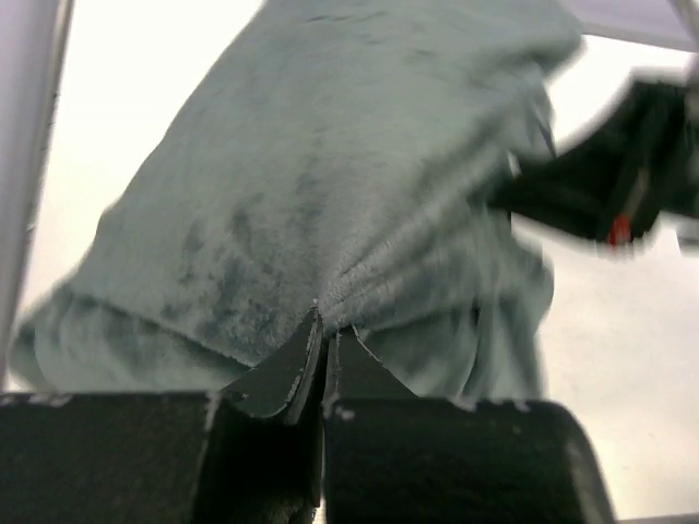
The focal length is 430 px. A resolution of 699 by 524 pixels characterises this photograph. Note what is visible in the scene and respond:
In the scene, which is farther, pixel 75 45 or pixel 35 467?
pixel 75 45

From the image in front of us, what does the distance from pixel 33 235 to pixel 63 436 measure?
50.9cm

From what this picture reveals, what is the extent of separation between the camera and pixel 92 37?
50.1cm

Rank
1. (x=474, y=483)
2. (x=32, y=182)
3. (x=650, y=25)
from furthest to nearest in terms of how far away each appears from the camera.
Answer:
(x=650, y=25)
(x=32, y=182)
(x=474, y=483)

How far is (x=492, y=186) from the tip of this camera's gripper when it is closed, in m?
0.183

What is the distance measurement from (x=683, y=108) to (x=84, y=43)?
0.585m

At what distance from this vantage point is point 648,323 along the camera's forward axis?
1.877ft

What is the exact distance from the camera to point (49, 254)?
0.438 metres

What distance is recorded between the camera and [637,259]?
1.947ft

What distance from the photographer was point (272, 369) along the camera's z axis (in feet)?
0.295

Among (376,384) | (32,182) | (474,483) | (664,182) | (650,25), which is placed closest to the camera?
(474,483)

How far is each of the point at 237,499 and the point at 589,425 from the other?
59.4cm

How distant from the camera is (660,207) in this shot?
0.244 m

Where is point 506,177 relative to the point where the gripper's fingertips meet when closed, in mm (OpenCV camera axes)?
(110, -76, 134)

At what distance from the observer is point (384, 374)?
8.7cm

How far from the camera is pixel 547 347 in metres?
0.531

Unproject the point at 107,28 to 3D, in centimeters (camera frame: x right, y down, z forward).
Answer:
(-28.6, -28.4, 50.7)

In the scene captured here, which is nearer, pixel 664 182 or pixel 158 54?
pixel 664 182

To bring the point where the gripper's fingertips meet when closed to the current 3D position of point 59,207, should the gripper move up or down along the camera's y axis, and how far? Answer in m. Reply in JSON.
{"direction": "up", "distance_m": 0.080}

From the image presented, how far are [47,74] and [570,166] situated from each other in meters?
0.545

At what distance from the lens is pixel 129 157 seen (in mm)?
478

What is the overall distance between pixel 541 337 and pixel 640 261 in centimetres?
20.3

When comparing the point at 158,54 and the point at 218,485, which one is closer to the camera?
the point at 218,485

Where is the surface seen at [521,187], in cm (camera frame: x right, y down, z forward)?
(11.4, -5.2, 28.0)

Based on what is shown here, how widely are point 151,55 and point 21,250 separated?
268 mm

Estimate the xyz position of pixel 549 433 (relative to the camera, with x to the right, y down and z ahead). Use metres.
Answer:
(0.015, 0.012, 0.031)

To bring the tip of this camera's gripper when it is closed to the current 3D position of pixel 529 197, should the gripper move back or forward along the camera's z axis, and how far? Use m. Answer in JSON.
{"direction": "forward", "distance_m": 0.131}
